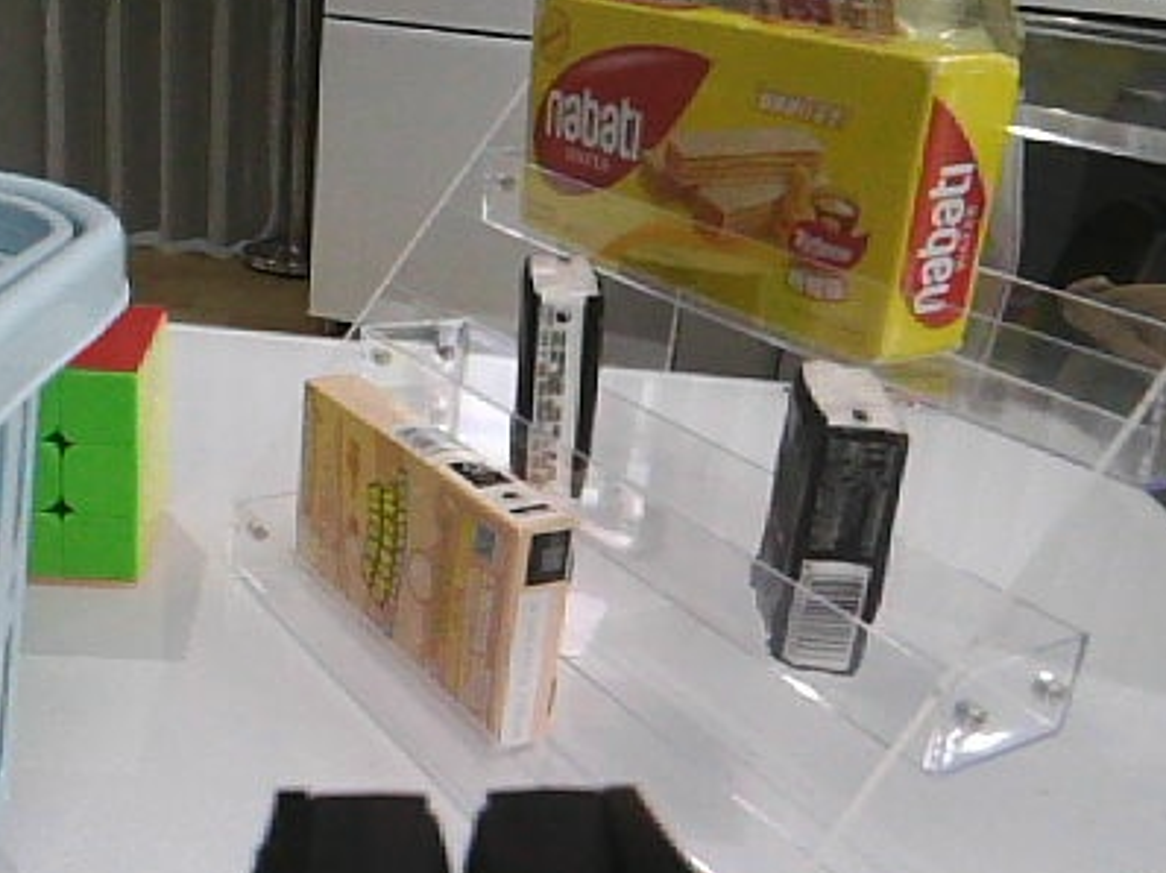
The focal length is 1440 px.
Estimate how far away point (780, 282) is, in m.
0.463
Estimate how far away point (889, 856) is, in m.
0.458
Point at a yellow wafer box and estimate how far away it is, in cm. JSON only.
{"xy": [795, 174], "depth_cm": 45.0}
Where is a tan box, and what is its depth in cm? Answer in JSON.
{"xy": [443, 549], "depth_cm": 49.0}
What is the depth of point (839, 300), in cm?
44.5
